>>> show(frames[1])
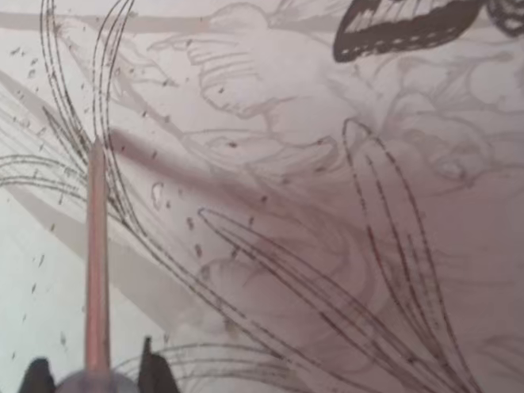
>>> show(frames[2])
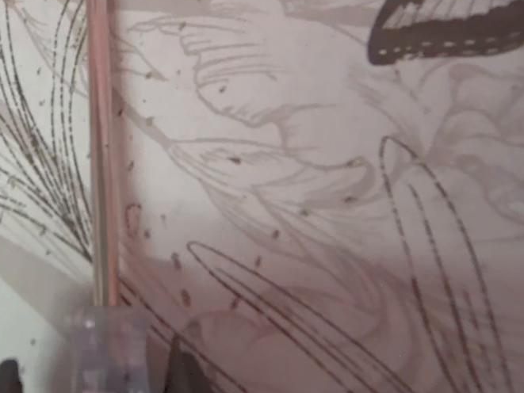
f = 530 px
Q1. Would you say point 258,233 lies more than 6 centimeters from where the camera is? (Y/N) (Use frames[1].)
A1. Y

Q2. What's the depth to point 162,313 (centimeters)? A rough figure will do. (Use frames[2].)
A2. approximately 11 centimeters

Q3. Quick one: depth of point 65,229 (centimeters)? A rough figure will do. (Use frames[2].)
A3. approximately 11 centimeters

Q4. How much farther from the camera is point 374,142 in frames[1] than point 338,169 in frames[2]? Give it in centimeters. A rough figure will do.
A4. 3 centimeters

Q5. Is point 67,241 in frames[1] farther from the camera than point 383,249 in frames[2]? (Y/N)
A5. Y

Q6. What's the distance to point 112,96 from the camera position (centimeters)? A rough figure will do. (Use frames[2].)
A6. approximately 11 centimeters

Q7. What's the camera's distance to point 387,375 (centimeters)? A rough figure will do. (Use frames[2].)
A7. approximately 11 centimeters

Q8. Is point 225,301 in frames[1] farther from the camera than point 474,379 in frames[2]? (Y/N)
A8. Y

